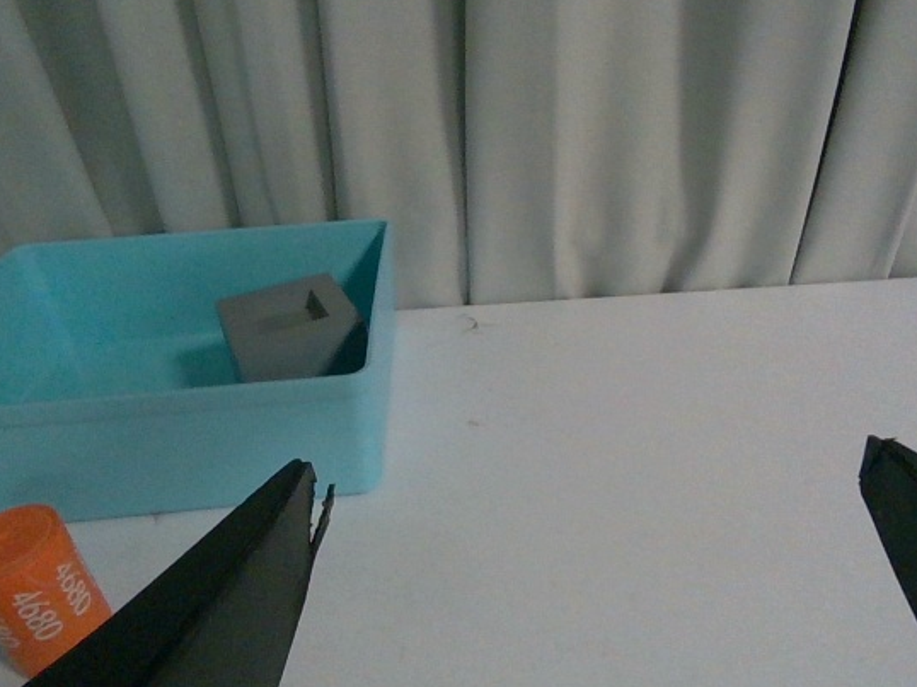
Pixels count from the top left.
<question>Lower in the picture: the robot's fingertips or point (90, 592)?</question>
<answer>Point (90, 592) is lower in the picture.</answer>
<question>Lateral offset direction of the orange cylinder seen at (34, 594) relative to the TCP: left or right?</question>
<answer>Left, no doubt.</answer>
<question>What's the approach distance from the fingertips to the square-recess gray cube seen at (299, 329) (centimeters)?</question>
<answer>Close to 33 cm.</answer>
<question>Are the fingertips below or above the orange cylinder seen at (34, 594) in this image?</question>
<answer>The fingertips appear above the orange cylinder seen at (34, 594) in the image.</answer>
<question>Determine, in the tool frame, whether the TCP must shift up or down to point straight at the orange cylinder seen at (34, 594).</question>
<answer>In gripper coordinates, pointing straight at the orange cylinder seen at (34, 594) requires the gripper to move down.</answer>
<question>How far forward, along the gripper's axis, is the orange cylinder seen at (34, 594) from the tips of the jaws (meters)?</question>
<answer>About 0.13 m along the axis.</answer>
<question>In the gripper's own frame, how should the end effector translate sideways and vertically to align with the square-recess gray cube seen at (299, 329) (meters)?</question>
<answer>The gripper should go 0.15 m left and 0.18 m down.</answer>
